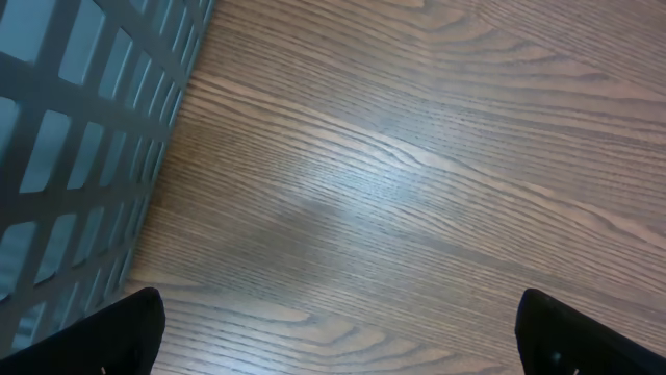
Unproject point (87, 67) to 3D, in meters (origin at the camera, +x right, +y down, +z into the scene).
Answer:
(-0.087, -0.043, 0.117)

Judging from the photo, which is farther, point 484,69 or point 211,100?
point 484,69

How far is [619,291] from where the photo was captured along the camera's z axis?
1.029 ft

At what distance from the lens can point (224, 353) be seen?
0.28 m

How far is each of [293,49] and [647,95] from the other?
1.079ft

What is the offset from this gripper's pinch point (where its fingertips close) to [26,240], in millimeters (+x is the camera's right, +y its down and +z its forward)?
(-105, -16, 19)

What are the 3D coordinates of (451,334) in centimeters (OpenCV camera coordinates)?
(10.3, 12.9, 29.7)

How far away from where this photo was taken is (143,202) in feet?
0.79

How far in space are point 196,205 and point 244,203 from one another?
1.50 inches

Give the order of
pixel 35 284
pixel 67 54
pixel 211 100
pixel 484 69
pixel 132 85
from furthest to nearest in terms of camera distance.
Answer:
pixel 484 69
pixel 211 100
pixel 132 85
pixel 35 284
pixel 67 54

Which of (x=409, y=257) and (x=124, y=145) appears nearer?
(x=124, y=145)

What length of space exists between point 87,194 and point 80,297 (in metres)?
0.07

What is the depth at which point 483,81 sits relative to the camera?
0.970ft

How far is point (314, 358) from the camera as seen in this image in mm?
286

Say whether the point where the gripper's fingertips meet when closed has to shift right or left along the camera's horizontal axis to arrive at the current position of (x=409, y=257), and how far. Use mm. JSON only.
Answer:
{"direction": "right", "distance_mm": 65}

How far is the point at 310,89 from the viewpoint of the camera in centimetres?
28.0

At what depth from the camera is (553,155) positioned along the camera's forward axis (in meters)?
0.30

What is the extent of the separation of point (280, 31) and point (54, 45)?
0.20 metres

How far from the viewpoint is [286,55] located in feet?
0.91

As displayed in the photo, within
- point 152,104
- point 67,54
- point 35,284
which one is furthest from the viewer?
point 152,104

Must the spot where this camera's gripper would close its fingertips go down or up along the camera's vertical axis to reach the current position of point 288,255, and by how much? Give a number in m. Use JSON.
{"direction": "down", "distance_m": 0.022}

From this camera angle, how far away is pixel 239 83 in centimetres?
27.4

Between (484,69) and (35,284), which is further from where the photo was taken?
(484,69)

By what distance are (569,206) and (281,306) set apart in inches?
10.77

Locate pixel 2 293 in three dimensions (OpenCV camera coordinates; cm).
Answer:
(-11.1, 3.5, 11.2)

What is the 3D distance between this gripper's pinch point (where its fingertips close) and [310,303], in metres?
0.20

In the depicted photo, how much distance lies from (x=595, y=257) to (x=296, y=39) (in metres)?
0.33
